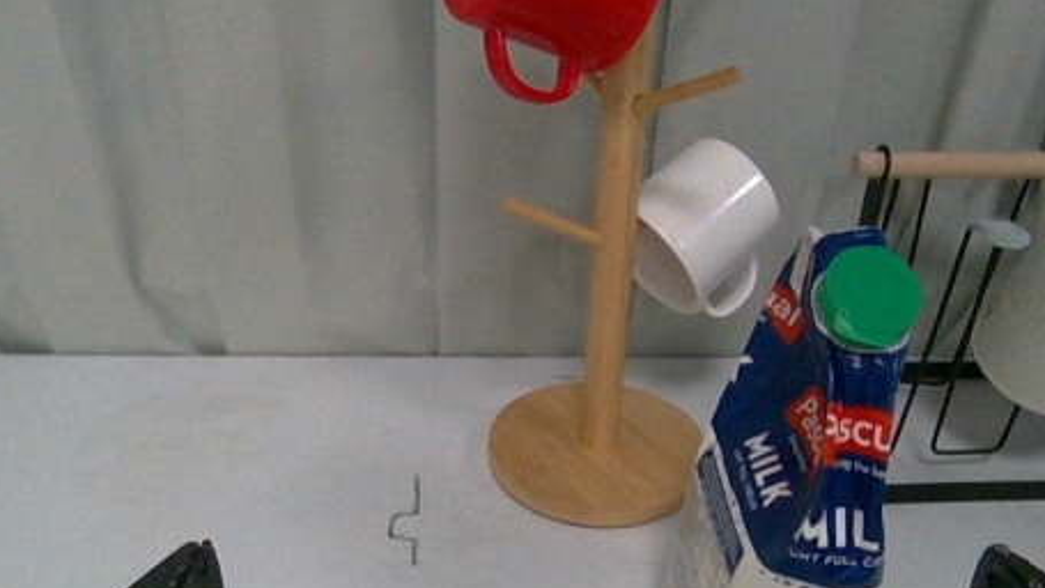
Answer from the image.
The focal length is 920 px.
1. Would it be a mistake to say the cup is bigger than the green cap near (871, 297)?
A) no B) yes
A
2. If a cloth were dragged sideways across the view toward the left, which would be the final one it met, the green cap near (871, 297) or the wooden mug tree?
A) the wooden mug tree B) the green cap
A
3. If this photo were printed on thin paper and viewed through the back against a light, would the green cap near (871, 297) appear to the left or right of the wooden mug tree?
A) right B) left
B
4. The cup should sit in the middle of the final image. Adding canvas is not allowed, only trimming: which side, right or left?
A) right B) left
B
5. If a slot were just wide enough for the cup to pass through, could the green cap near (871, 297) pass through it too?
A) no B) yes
B
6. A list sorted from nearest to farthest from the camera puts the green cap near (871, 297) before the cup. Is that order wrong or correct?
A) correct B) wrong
A
